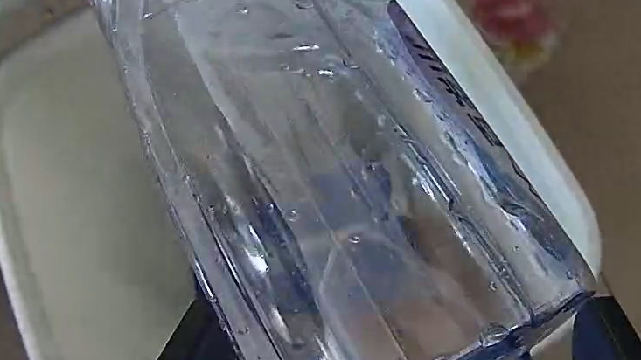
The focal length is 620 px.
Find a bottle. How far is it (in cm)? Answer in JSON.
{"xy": [382, 268], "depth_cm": 9.4}
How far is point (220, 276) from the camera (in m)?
0.098
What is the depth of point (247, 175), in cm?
10.3
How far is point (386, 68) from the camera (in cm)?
11.2
